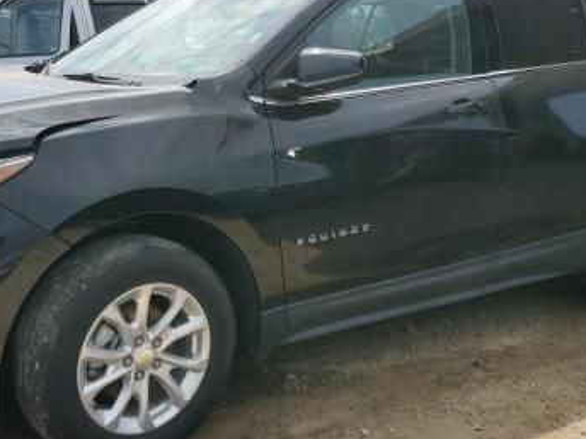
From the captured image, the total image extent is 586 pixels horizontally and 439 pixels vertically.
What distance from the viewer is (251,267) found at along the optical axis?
340cm

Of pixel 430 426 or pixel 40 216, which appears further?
pixel 430 426

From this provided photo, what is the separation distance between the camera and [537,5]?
4.44 meters

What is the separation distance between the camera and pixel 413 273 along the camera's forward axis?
12.8 ft

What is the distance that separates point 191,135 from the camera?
3.24 meters

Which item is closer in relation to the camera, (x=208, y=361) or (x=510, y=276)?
(x=208, y=361)

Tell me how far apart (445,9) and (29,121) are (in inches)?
78.2

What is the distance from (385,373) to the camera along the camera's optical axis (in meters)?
4.13

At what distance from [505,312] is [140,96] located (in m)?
2.61

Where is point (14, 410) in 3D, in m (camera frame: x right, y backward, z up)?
(-1.06, -3.40, -0.73)

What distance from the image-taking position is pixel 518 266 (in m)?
4.34

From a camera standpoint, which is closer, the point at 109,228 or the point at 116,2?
the point at 109,228

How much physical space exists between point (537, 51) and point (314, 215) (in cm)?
159

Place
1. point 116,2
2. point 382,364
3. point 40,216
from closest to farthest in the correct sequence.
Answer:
point 40,216
point 382,364
point 116,2

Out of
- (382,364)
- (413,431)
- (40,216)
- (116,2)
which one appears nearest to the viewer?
(40,216)

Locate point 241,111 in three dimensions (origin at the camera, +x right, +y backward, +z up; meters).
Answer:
(-0.19, -3.37, 0.40)

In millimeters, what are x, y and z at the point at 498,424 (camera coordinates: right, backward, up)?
(808, -3651, -811)

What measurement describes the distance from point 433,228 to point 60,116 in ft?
5.50

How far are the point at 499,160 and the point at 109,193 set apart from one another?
190cm

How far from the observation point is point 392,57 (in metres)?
3.88

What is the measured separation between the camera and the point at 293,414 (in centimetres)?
369

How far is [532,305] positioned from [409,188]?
1686 millimetres

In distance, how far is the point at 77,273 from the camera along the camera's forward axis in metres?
2.99
